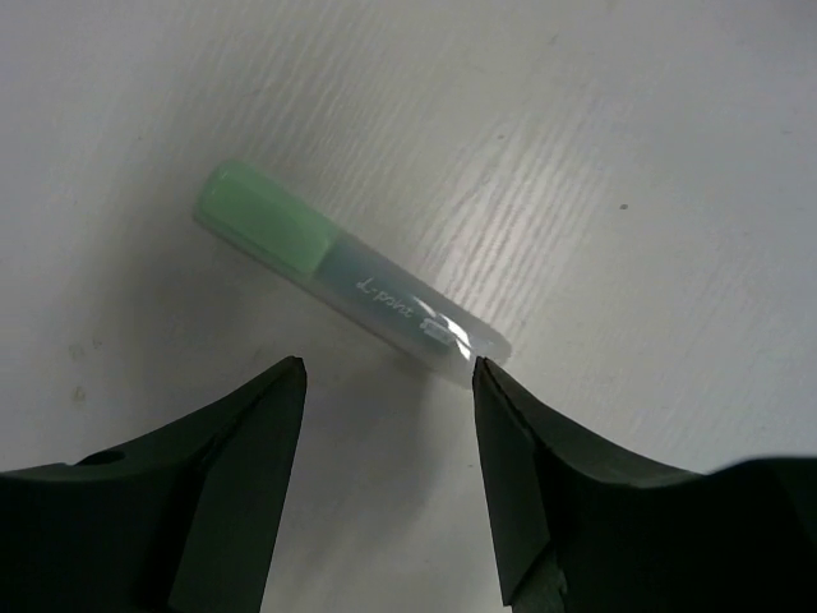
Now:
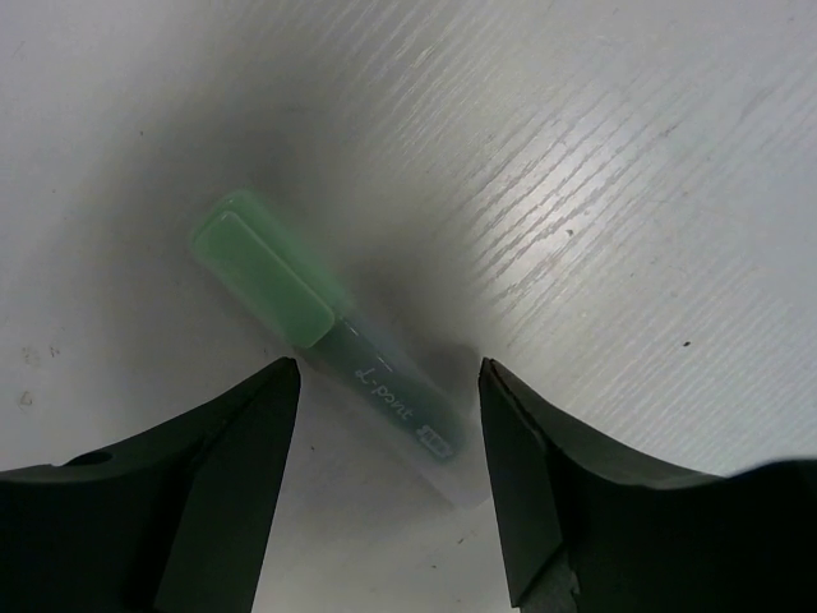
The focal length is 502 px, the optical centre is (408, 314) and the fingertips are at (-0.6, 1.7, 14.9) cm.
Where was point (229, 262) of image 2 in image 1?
[234, 213]
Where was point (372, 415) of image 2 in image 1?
[376, 320]
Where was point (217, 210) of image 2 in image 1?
[216, 175]
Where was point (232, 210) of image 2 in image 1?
[229, 170]
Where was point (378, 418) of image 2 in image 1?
[382, 321]
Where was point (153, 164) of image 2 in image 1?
[157, 158]
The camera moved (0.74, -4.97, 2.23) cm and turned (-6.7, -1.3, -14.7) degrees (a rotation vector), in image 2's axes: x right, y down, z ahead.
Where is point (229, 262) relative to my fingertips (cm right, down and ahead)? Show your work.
Same point in image 1: (234, 213)
Lens distortion: small
Without the rotation = (234, 213) rotated by (6.7, 1.3, 14.7) degrees = (280, 110)
Shift in y = 110 - 262 = -152 px
Pixels from centre = 110 - 314 = -204 px
Depth = (focal length · move down - pixels from centre · move ahead) / shift = (502 · (-4.97) - (-204) · 2.23) / (-152) = (-2494.94 - (-454.92)) / (-152) = -2040.02 / (-152) = 13.4 cm
Right of the camera = (x - centre x) · depth / focal length = (229 - 408) · 13.4 / 502 = -4.8 cm
Down from the camera = (y - centre y) · depth / focal length = (262 - 314) · 13.4 / 502 = -1.4 cm
Offset = (right, down, depth) - fingertips = (-4.8, -1.4, 13.4) - (-0.6, 1.7, 14.9) = (-4.2, -3.1, -1.5) cm
Between the fingers? no
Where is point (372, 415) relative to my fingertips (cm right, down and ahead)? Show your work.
Same point in image 1: (376, 320)
Lens distortion: small
Without the rotation = (376, 320) rotated by (6.7, 1.3, 14.7) degrees = (394, 255)
Shift in y = 255 - 415 = -160 px
Pixels from centre = 255 - 314 = -59 px
Depth = (focal length · move down - pixels from centre · move ahead) / shift = (502 · (-4.97) - (-59) · 2.23) / (-160) = (-2494.94 - (-131.57)) / (-160) = -2363.37 / (-160) = 14.8 cm
Right of the camera = (x - centre x) · depth / focal length = (372 - 408) · 14.8 / 502 = -1.1 cm
Down from the camera = (y - centre y) · depth / focal length = (415 - 314) · 14.8 / 502 = 3.0 cm
Offset = (right, down, depth) - fingertips = (-1.1, 3.0, 14.8) - (-0.6, 1.7, 14.9) = (-0.5, 1.3, -0.1) cm
Between the fingers? yes
